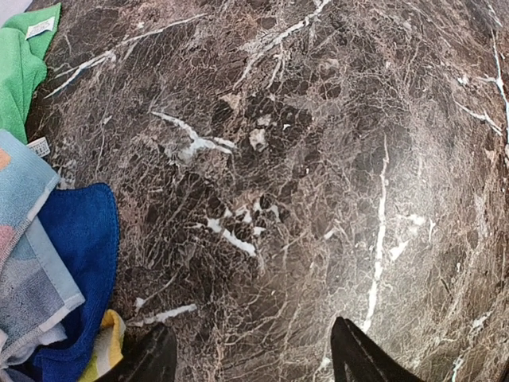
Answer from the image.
Prompt: Along the line the hand is pointing, how far ahead of the fingertips does the green towel near (x=25, y=69) lie in cm?
Response: 15.0

Prompt: In the gripper's frame, what's the up/down move from the current aim to the green towel near (x=25, y=69) in cm? Positive means down.
Response: -12.0

Prompt: Along the line the hand is pointing, how far ahead of the fingertips does the dark blue towel near (x=78, y=218) lie in cm?
Response: 8.8

Prompt: Which way must you shift to be aligned with the dark blue towel near (x=78, y=218): left or right?
Response: left

Prompt: which way to nudge the arm for the green towel near (x=25, y=69), left or right
Response: left

